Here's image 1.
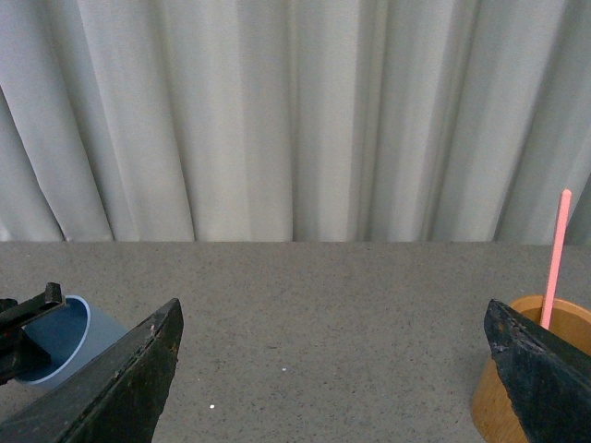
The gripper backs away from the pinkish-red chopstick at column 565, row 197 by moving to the left.
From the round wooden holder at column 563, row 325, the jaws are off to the left as seen in the photo.
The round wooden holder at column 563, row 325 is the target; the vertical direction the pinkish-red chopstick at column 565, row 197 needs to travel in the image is down.
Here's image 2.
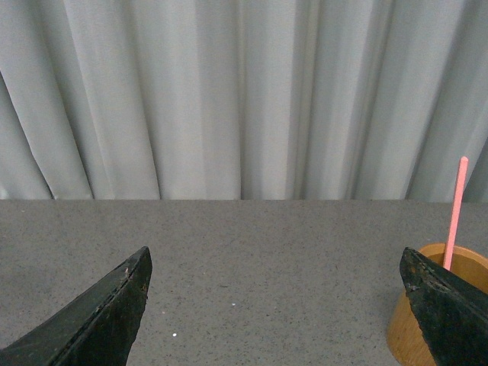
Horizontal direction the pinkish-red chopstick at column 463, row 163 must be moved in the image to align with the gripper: left.
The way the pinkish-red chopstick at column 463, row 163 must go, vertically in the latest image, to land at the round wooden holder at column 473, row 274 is down.
